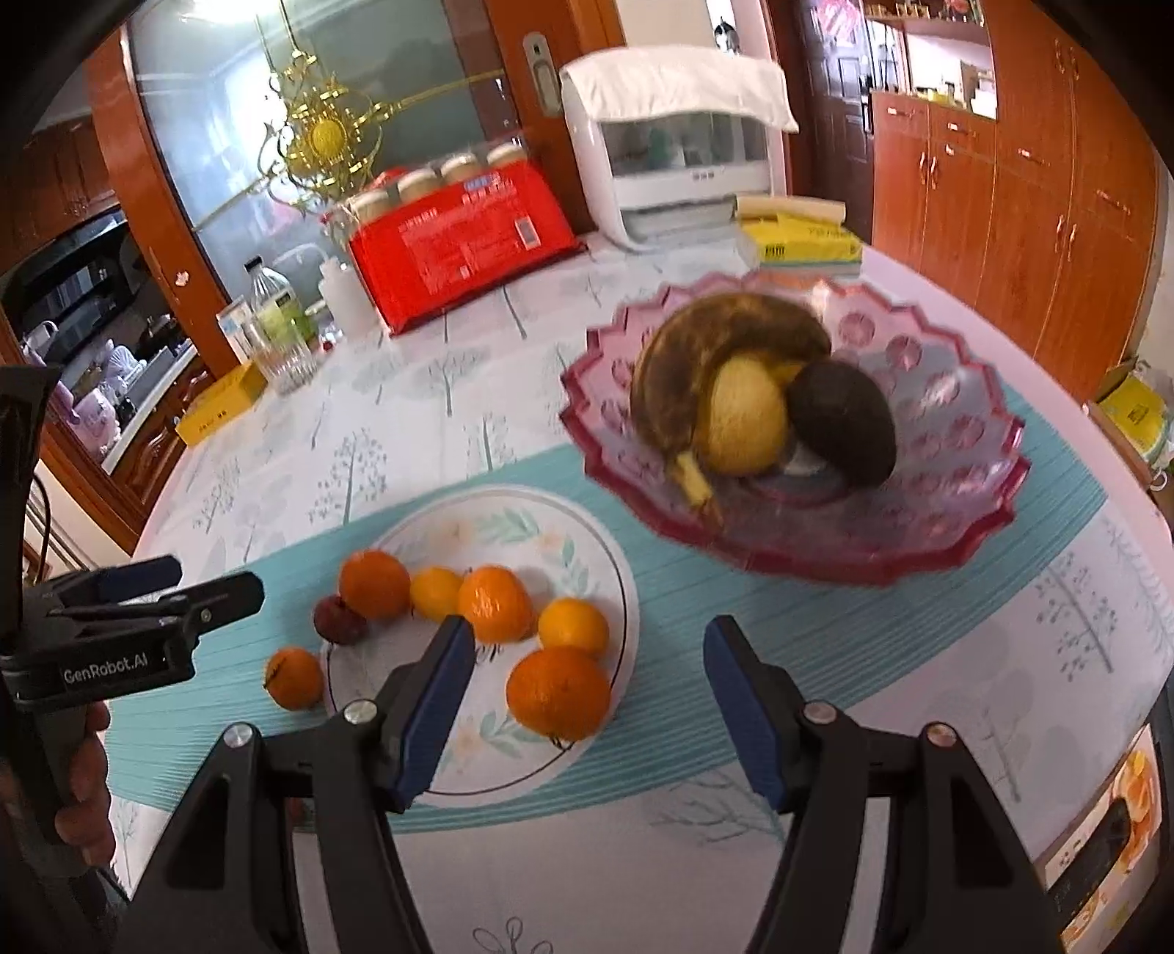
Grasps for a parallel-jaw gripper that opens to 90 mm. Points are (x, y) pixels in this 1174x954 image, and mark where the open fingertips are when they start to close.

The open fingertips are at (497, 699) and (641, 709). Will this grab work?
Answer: Yes

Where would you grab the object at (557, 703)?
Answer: [[534, 611], [619, 746]]

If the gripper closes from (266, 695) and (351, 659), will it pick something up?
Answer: Yes

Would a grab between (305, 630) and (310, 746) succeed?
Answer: Yes

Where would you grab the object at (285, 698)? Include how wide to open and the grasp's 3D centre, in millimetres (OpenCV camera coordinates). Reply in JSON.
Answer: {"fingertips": [[303, 645], [310, 729]], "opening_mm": 60, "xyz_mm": [-176, 112, 222]}

